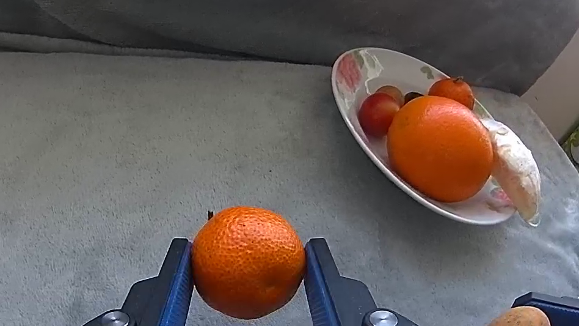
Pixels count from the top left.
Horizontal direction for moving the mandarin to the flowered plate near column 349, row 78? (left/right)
right
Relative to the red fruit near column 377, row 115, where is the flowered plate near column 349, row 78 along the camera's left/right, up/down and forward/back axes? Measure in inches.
0.6 to the left / 1.1 up / 0.8 forward
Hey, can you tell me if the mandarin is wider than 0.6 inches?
Yes.
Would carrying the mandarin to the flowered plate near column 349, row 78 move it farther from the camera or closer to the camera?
farther
